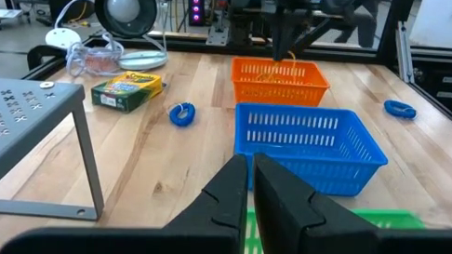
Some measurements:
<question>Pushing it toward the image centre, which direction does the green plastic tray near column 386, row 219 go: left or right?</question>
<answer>left</answer>
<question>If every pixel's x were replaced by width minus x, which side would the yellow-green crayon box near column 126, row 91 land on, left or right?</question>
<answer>right</answer>
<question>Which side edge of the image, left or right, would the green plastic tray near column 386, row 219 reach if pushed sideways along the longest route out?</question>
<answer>left</answer>
